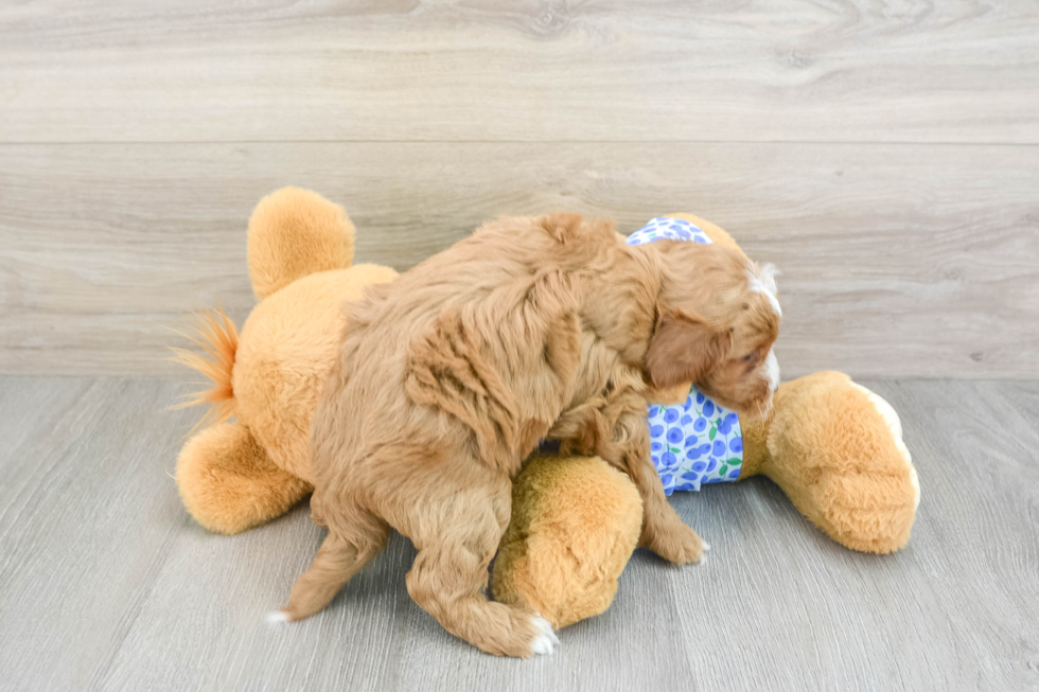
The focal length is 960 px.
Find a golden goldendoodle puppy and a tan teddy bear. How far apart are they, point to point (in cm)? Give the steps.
Golden goldendoodle puppy: at (516, 392), depth ~ 53.8 cm
Tan teddy bear: at (548, 495), depth ~ 58.6 cm
Offset across the image ~ 6.8 cm
Depth offset = 58.6 - 53.8 = 4.8 cm
Total distance = sqrt(offset across the image**2 + depth offset**2) = sqrt(6.8**2 + 4.8**2) = 8.3 cm
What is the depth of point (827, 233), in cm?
74.9
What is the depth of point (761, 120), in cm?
70.8
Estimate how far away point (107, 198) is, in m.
0.750
